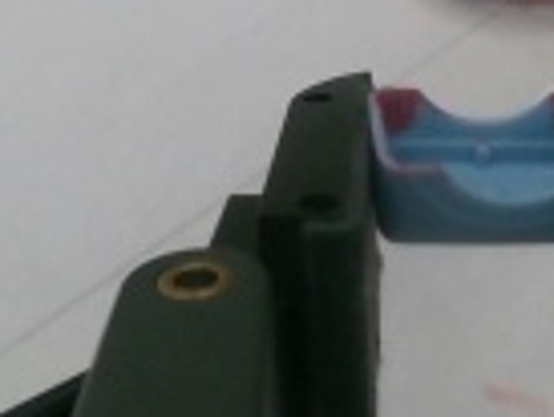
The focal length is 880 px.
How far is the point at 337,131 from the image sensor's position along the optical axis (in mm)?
99

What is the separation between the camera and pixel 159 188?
0.216 metres

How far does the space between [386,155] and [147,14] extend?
0.174m

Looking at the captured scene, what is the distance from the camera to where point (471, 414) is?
166mm

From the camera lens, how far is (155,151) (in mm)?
223

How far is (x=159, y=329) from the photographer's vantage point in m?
0.074

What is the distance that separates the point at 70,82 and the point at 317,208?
0.561 ft

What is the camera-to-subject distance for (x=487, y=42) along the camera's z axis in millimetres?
229

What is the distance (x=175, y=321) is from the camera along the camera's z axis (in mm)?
75

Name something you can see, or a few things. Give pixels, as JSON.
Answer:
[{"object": "blue tray", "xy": [499, 172]}]

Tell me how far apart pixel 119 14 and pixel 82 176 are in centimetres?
6.0

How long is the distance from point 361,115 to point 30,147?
0.146 metres

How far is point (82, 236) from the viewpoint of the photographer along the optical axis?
0.210m

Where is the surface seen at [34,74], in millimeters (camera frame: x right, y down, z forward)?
(-63, -35, 248)

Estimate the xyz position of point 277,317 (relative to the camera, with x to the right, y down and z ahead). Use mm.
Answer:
(0, 10, 84)
